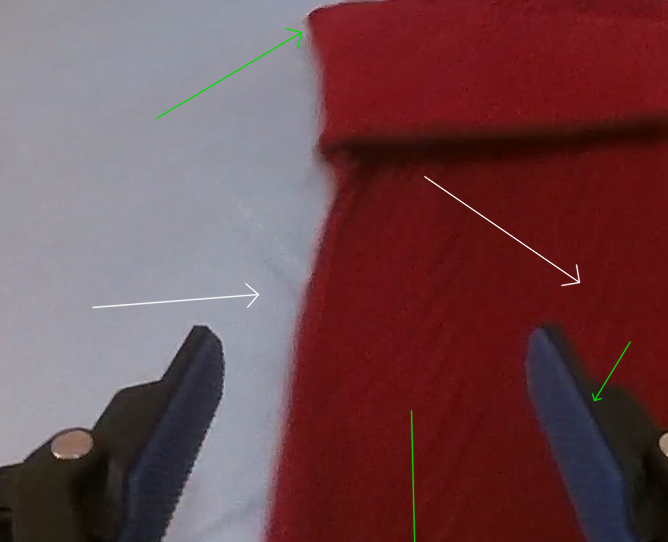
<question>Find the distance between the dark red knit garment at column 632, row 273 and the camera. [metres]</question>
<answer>about 0.237 meters</answer>
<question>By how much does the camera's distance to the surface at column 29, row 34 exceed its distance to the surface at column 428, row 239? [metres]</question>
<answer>about 0.193 meters</answer>
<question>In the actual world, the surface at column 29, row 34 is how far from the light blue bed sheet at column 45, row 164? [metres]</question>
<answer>about 0.213 meters</answer>
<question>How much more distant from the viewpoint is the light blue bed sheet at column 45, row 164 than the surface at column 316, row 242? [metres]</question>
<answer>about 0.061 meters</answer>
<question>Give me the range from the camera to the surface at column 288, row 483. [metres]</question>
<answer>about 0.203 meters</answer>
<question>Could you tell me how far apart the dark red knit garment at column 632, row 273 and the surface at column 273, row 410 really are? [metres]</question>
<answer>about 0.169 meters</answer>
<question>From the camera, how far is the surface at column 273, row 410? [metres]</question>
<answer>about 0.232 meters</answer>
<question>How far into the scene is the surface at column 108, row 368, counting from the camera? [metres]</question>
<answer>about 0.251 meters</answer>
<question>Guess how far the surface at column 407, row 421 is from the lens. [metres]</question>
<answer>about 0.213 meters</answer>
